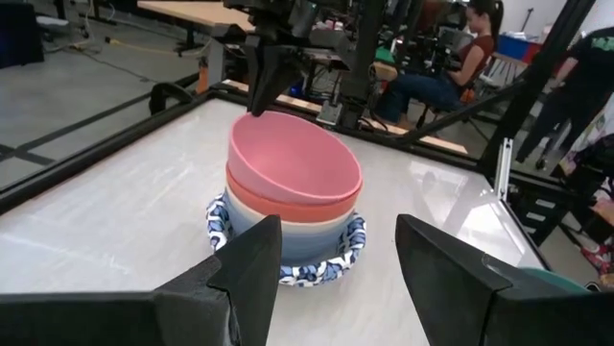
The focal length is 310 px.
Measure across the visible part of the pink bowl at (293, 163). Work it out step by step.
Actual span ≈ 13.9 cm
Edge pixels: (229, 147), (361, 173)
Span in the image = sqrt((361 - 229)^2 + (173 - 147)^2) = 135 px
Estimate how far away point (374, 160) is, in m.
0.704
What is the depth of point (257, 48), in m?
0.322
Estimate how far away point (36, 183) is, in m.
0.377
